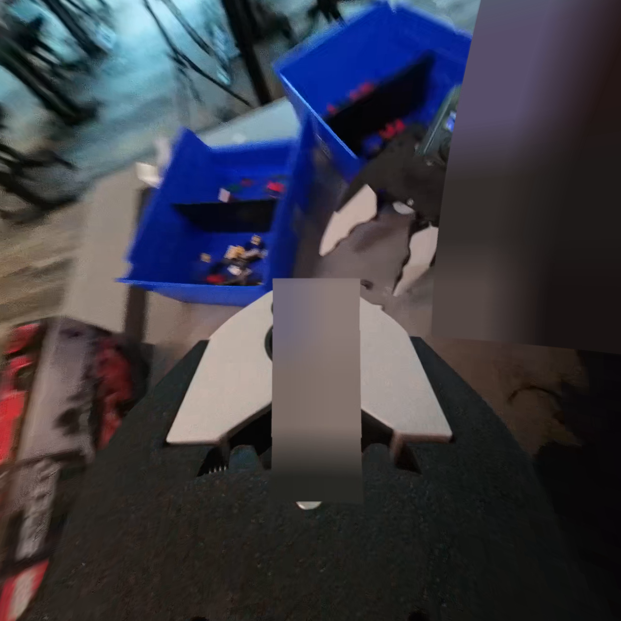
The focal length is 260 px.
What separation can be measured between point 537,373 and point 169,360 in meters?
0.467

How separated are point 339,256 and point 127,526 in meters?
0.367

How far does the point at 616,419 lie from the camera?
230mm

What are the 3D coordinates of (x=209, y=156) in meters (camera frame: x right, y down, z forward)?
(-0.181, -0.275, 0.467)

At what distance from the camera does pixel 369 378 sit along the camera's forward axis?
0.257ft

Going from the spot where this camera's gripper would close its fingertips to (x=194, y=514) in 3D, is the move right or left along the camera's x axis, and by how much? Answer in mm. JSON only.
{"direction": "left", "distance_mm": 21}

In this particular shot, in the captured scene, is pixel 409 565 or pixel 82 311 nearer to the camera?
pixel 409 565

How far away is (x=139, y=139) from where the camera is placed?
202.1 centimetres

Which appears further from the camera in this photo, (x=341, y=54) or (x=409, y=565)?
(x=341, y=54)

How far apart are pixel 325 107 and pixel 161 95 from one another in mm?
2557

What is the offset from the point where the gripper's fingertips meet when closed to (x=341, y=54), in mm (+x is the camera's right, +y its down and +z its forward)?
(54, -436, 309)

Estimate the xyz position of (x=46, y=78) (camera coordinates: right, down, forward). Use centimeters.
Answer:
(-222.1, -195.7, 219.4)

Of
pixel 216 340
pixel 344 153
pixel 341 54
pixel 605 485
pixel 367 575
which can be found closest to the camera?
pixel 367 575

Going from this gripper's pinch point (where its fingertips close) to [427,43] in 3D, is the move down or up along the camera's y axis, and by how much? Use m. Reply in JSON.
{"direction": "up", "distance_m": 0.392}

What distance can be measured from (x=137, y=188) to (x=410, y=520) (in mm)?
741

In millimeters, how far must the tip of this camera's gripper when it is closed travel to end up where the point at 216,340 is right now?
63

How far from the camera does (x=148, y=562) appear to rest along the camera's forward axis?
0.136 feet

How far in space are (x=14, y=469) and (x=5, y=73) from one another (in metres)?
5.867

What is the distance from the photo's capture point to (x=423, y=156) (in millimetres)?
152

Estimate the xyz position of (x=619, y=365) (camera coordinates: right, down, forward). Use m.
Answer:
(0.288, 0.051, 0.243)

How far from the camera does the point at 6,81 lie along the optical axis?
3.308 meters

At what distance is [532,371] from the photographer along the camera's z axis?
0.900 ft

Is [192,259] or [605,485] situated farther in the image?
[192,259]

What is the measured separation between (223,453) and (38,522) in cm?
30.9

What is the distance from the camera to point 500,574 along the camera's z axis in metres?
0.040

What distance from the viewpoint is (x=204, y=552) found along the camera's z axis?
0.139ft

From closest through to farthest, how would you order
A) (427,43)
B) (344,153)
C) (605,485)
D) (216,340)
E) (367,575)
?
(367,575) < (216,340) < (605,485) < (344,153) < (427,43)
